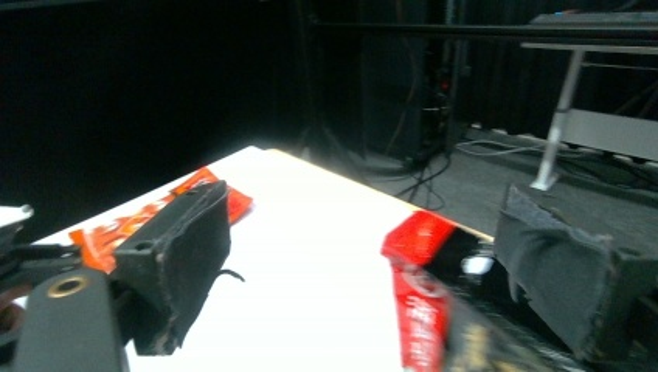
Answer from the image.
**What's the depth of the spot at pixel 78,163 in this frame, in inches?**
The spot at pixel 78,163 sits about 40.8 in away.

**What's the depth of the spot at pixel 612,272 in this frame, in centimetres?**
Maybe 6.0 cm.

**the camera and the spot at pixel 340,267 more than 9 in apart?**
Yep.

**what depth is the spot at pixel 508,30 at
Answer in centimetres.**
Around 92.2 cm.

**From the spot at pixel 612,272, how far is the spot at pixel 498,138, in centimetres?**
approx 226.4 cm

